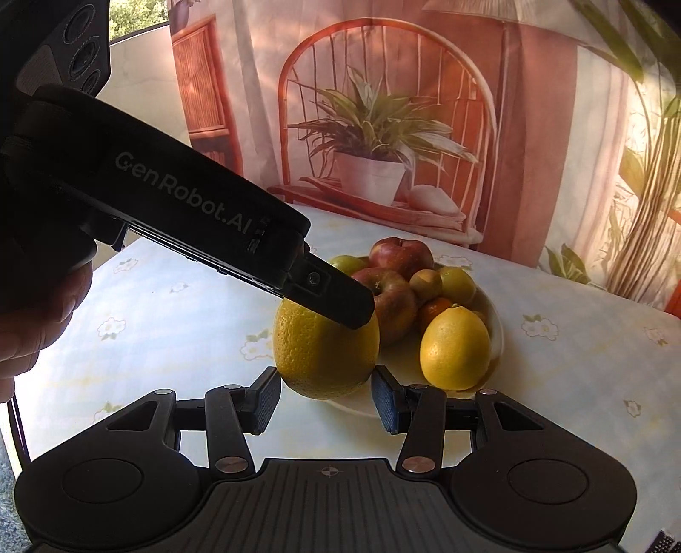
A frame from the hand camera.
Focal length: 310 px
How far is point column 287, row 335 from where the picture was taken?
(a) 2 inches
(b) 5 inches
b

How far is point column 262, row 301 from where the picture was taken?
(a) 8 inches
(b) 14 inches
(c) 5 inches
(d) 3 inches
b

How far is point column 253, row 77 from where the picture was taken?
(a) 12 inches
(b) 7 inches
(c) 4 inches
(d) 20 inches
d

